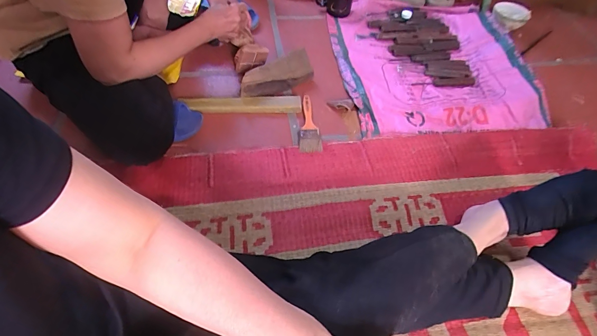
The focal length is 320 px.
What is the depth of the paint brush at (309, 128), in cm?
74.0
